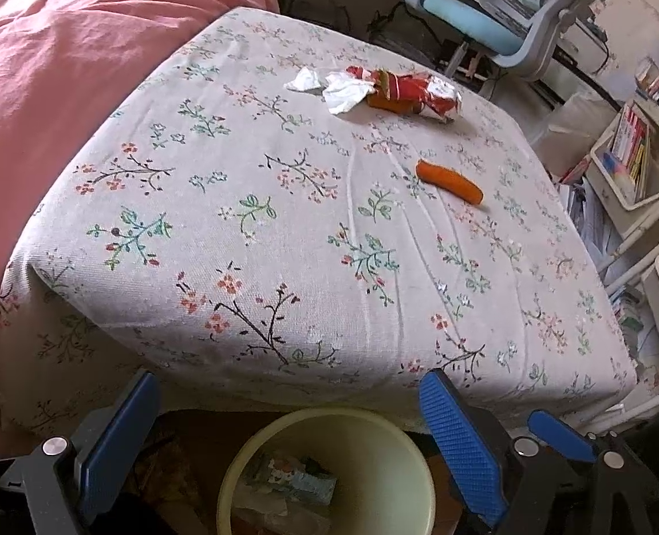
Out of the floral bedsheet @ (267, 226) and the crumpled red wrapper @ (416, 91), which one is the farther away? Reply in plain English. Farther: the crumpled red wrapper
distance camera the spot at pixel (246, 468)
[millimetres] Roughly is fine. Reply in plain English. I'd estimate 395 millimetres.
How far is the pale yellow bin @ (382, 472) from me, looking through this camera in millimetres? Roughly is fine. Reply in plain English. It's roughly 372 millimetres from the lens.
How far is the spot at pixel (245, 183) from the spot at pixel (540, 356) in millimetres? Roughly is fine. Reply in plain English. Roughly 231 millimetres.
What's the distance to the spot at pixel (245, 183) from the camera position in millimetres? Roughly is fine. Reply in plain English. Roughly 205 millimetres from the viewpoint.
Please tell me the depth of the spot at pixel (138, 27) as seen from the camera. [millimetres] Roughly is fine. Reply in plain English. It's 253 millimetres away.
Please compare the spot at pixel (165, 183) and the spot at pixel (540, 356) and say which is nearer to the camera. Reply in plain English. the spot at pixel (165, 183)
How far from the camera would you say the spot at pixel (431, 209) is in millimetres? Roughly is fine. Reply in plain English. 264 millimetres.
